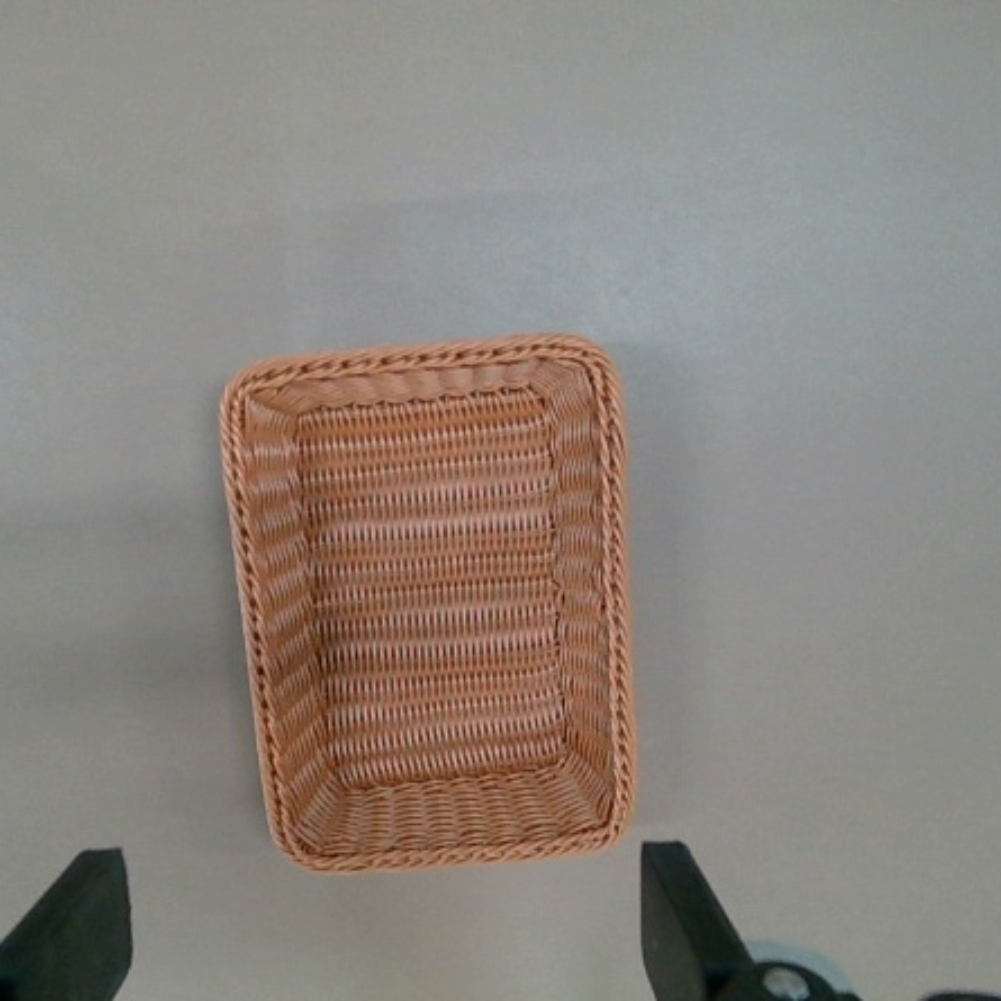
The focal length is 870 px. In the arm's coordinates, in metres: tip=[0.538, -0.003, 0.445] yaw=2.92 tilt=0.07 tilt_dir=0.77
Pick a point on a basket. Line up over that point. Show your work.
Basket: pixel (426, 496)
Where the gripper would land: (446, 517)
Offset right in the image ≈ -0.014 m
Offset up in the image ≈ 0.015 m
Image right, in the arm's axes = (cos(yaw), sin(yaw)) = (cos(2.92), sin(2.92)) = (-0.976, 0.220)
Image up, in the arm's axes = (-sin(yaw), cos(yaw)) = (-0.220, -0.976)
Move = offset right × image right + offset up × image up = -0.014 × (-0.976, 0.220) + 0.015 × (-0.220, -0.976) = (0.010, -0.018) m
Goal = tip + move = (0.538, -0.003) + (0.010, -0.018) = (0.548, -0.021) m
Distance to move = √(0.010² + (-0.018)²) = 0.021 m
Already lined up (within 0.02 m)? 0.021 ≥ 0.02, so no
